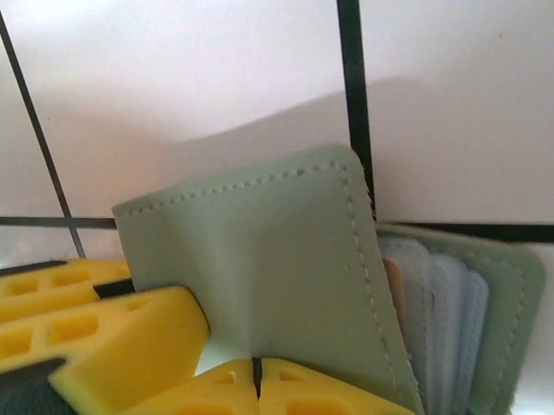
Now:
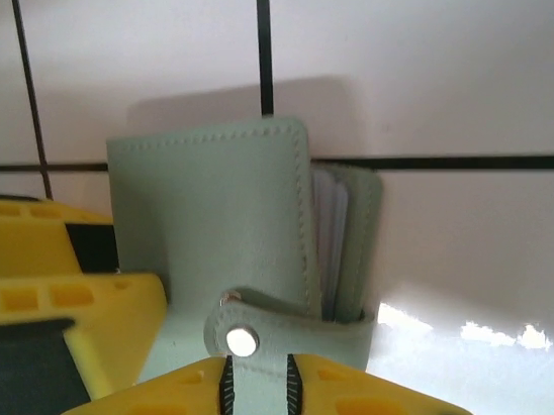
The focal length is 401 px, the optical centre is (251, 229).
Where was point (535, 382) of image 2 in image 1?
out of view
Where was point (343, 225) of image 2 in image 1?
[478, 327]
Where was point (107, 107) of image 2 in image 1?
[128, 153]
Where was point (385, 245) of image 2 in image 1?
[545, 349]
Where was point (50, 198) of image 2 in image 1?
[82, 255]
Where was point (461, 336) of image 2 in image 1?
out of view
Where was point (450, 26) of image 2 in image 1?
out of view
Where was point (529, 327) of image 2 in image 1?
out of view
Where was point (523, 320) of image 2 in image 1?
out of view
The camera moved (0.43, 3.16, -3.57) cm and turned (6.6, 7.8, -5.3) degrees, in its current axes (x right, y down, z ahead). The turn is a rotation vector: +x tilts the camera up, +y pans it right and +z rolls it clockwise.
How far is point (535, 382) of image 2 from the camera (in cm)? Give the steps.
Same point in image 1: out of view, so can't triangulate
Depth by eye ≈ 10.6 cm
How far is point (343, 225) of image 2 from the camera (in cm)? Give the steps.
Same point in image 1: (478, 327)
Lens distortion: small
Corrected for the turn = (478, 327) rotated by (-6.6, -7.8, 5.3) degrees = (406, 387)
Parallax in y = 387 - 225 = 162 px
Pixels from centre = 387 - 229 = 158 px
Depth = (focal length · move down - pixels from centre · move ahead) / parallax = (401 · 3.16 - 158 · (-3.57)) / 162 = (1267.16 - (-564.06)) / 162 = 1831.22 / 162 = 11.3 cm
